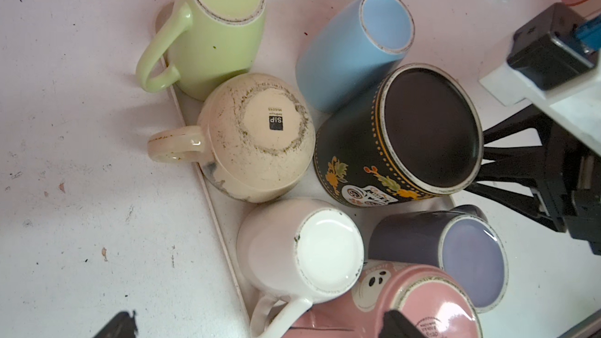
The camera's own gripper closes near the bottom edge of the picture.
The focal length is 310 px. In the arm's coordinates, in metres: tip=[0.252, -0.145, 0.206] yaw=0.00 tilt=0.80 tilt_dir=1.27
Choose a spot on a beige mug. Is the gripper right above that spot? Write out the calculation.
Beige mug: at (255, 137)
Where the gripper would land: (191, 280)
Gap right in the image ≈ 0.032 m
Gap up in the image ≈ 0.096 m
Image right, in the arm's axes = (cos(yaw), sin(yaw)) = (cos(0.00), sin(0.00)) = (1.000, 0.000)
Image up, in the arm's axes = (-sin(yaw), cos(yaw)) = (0.000, 1.000)
Move = gap right × image right + gap up × image up = 0.032 × (1.000, 0.000) + 0.096 × (0.000, 1.000) = (0.032, 0.096) m
Target = tip + move = (0.252, -0.145) + (0.032, 0.096) = (0.284, -0.049) m
Distance to move = √(0.032² + 0.096²) = 0.101 m
Lined up (within 0.02 m)? 0.101 ≥ 0.02, so no
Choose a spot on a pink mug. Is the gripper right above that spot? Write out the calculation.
Pink mug: at (440, 324)
Where the gripper would land: (191, 280)
Gap right in the image ≈ 0.153 m
Gap up in the image ≈ -0.022 m
Image right, in the arm's axes = (cos(yaw), sin(yaw)) = (cos(0.00), sin(0.00)) = (1.000, 0.000)
Image up, in the arm's axes = (-sin(yaw), cos(yaw)) = (0.000, 1.000)
Move = gap right × image right + gap up × image up = 0.153 × (1.000, 0.000) + (-0.022) × (0.000, 1.000) = (0.153, -0.022) m
Target = tip + move = (0.252, -0.145) + (0.153, -0.022) = (0.405, -0.167) m
Distance to move = √(0.153² + (-0.022)²) = 0.155 m
Lined up (within 0.02 m)? 0.155 ≥ 0.02, so no
